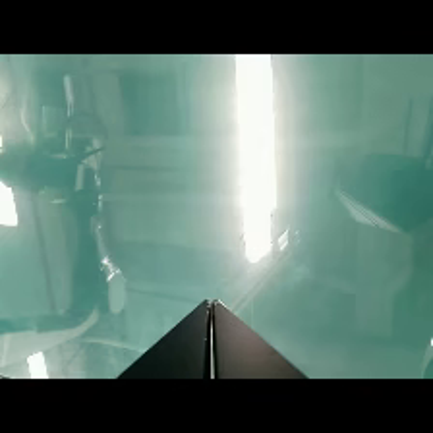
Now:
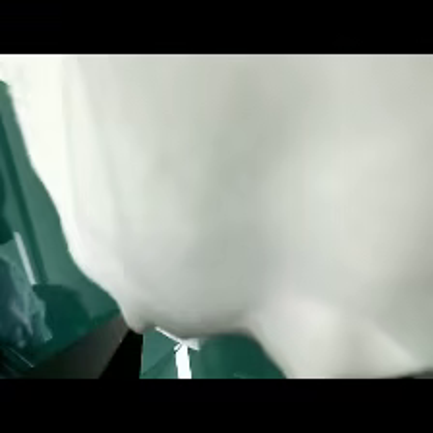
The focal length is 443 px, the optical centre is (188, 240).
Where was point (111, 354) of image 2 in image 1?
on the gripper
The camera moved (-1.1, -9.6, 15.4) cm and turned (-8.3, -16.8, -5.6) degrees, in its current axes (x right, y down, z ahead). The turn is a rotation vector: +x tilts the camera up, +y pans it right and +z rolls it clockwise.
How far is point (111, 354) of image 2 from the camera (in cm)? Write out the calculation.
Match in image 1: it moves with the camera, so can't triangulate
Estimated depth ≈ 15.5 cm
